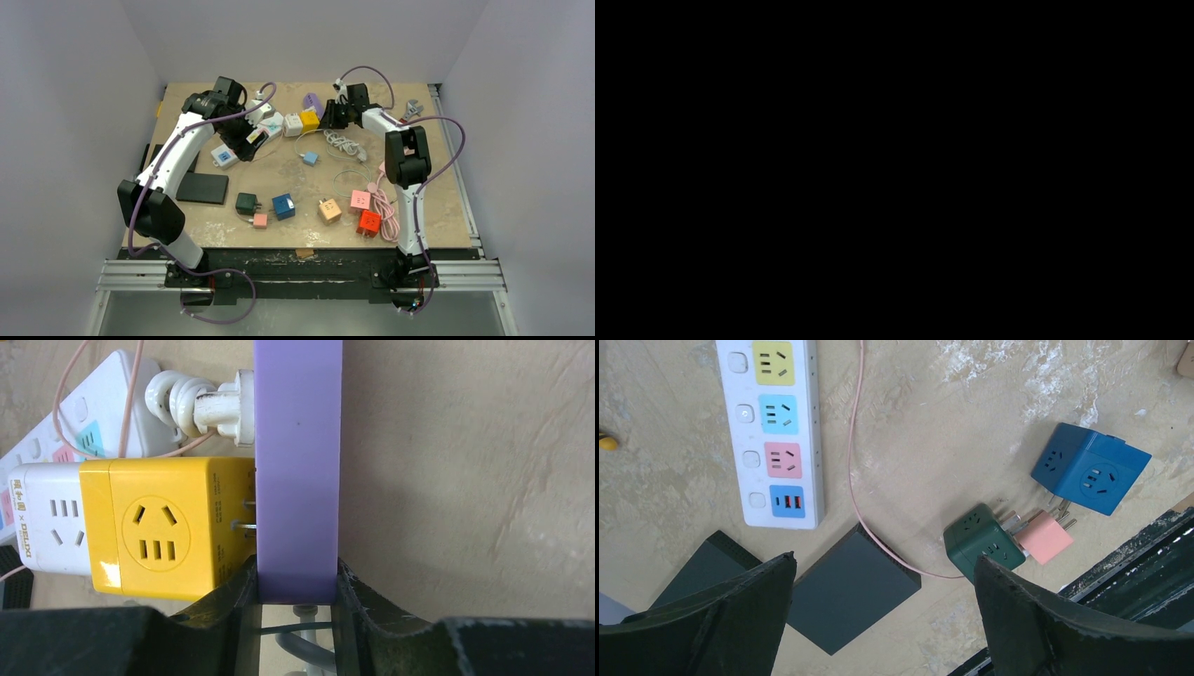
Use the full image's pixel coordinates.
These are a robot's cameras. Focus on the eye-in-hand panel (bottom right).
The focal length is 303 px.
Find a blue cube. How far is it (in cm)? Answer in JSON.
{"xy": [1090, 468], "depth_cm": 24.6}
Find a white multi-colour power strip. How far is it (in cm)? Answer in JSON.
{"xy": [777, 431], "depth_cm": 27.5}
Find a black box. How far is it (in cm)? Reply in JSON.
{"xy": [848, 596], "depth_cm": 34.9}
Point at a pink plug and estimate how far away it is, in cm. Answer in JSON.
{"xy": [1044, 538], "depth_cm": 30.8}
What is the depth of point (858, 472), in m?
0.32
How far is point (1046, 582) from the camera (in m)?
0.36
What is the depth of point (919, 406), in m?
0.29
